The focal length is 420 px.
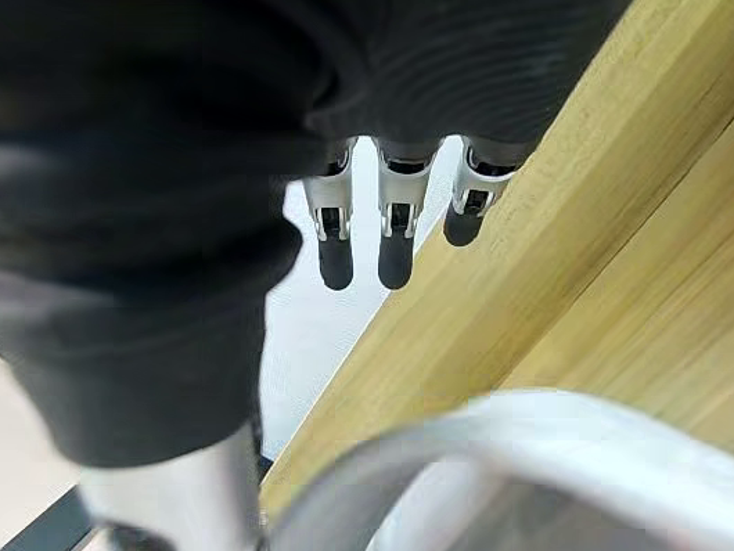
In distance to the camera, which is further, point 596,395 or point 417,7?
point 596,395

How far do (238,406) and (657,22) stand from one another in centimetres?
19.7

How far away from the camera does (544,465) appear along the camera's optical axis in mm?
118

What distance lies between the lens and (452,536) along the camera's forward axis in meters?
0.146

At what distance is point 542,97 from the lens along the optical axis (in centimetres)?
7.1

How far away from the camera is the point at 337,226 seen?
0.494 ft

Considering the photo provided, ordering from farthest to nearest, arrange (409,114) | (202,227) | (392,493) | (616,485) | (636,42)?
(636,42) → (392,493) → (616,485) → (409,114) → (202,227)

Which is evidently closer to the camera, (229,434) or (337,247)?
(229,434)

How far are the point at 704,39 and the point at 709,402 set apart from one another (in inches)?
5.15

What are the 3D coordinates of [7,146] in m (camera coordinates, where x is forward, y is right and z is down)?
(0.038, -0.032, -0.012)

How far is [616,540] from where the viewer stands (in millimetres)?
114

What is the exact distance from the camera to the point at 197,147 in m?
0.045

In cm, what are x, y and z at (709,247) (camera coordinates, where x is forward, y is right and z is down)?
(14.2, 11.6, -1.0)

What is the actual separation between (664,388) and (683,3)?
0.456ft

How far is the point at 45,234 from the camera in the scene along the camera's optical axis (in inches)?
1.66

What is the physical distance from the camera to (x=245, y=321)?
57 mm

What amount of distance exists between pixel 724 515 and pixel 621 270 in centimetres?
10.1

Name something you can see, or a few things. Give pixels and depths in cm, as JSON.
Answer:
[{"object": "strap", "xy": [517, 452], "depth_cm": 12.2}]
